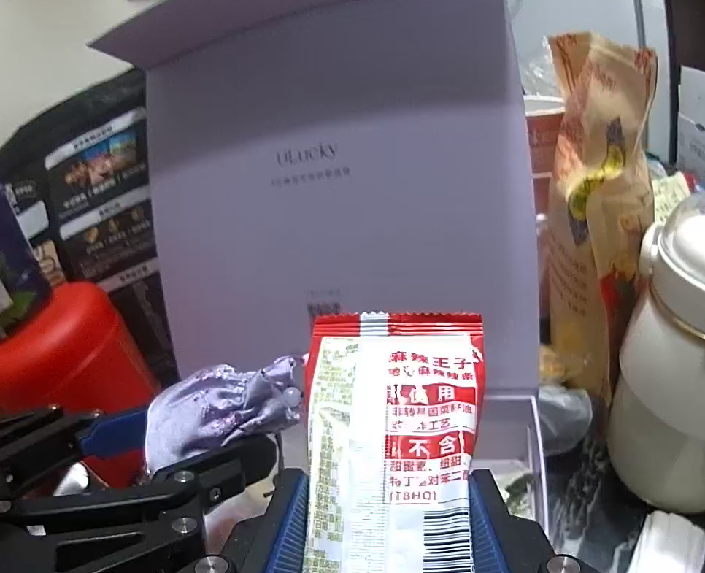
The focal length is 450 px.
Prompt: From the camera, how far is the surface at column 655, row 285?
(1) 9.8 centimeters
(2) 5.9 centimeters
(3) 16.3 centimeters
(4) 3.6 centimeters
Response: 3

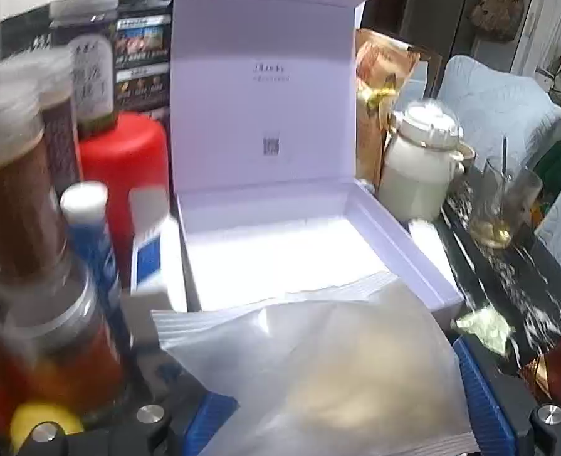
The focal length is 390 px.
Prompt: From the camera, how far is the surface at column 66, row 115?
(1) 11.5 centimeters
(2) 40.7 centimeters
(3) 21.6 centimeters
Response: 3

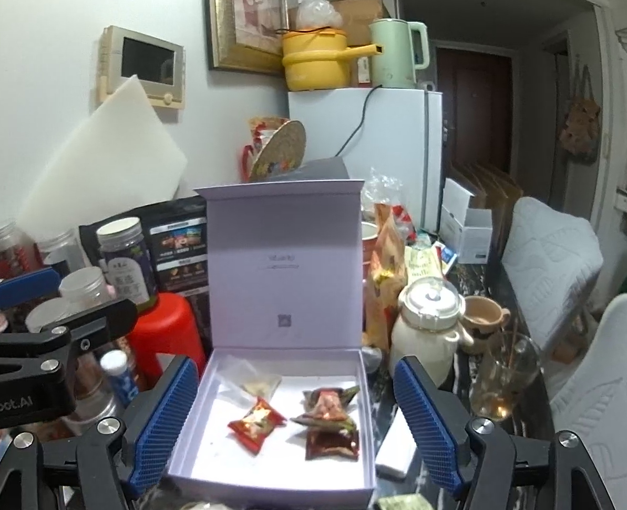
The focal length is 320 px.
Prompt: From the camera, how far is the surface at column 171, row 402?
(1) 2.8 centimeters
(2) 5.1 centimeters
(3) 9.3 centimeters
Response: 3

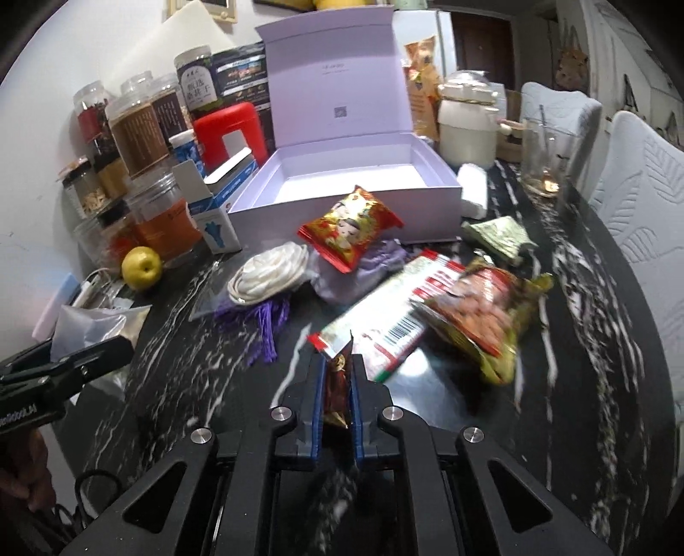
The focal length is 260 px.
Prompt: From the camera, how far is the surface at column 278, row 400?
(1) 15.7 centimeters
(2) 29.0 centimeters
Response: 1

